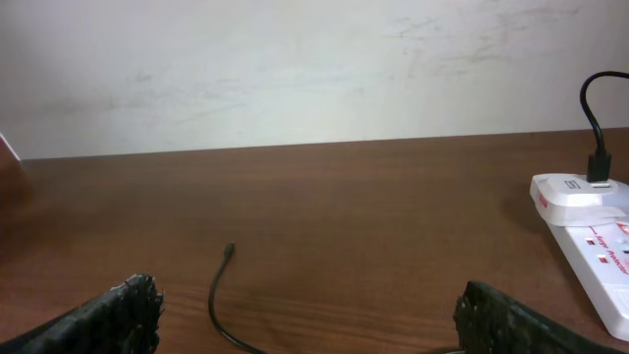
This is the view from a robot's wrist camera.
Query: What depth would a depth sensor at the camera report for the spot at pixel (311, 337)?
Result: 27 centimetres
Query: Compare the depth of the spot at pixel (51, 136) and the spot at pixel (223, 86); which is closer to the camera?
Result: the spot at pixel (223, 86)
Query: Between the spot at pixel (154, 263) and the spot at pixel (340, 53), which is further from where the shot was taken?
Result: the spot at pixel (340, 53)
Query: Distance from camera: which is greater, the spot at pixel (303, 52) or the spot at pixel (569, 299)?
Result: the spot at pixel (303, 52)
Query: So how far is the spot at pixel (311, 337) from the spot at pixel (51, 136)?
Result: 93 centimetres
